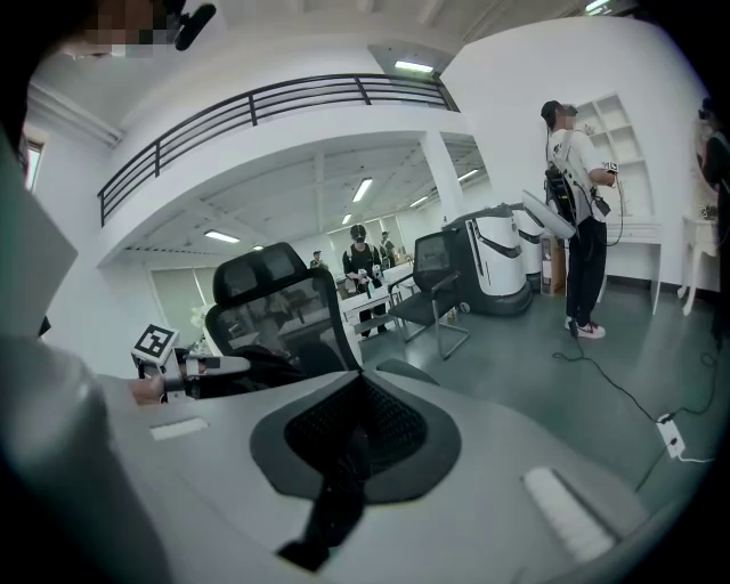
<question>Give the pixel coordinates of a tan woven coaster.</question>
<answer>Not visible.</answer>
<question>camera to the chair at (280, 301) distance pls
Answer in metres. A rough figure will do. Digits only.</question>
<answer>0.6</answer>
